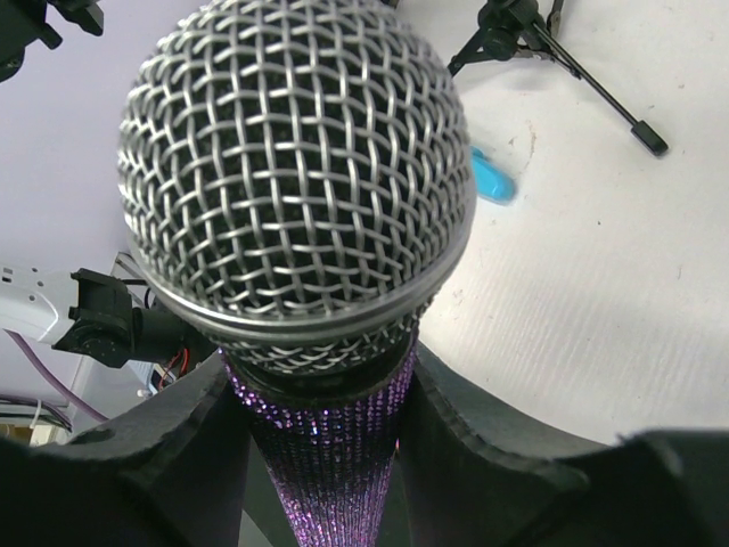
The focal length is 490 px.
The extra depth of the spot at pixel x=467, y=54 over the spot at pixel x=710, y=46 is 6.5 cm.
